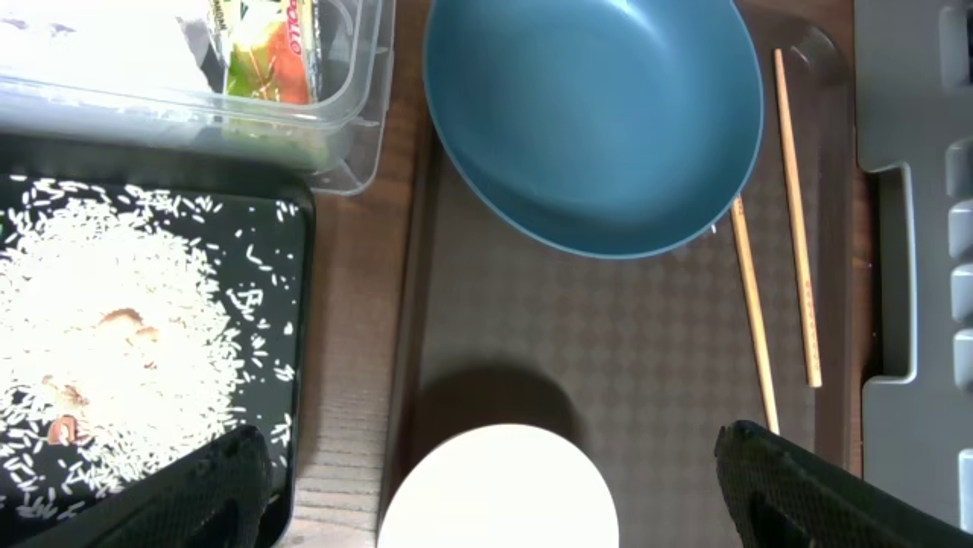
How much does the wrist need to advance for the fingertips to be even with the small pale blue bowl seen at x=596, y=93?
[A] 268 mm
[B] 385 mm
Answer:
[A]
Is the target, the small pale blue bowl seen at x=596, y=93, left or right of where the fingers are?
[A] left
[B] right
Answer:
[B]
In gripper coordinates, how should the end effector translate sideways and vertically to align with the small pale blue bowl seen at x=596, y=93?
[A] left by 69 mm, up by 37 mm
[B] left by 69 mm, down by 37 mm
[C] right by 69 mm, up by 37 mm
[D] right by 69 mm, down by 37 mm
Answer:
[C]
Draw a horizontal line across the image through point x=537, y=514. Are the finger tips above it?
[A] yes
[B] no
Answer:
[A]
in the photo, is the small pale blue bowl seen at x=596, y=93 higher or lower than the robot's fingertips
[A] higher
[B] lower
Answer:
[A]
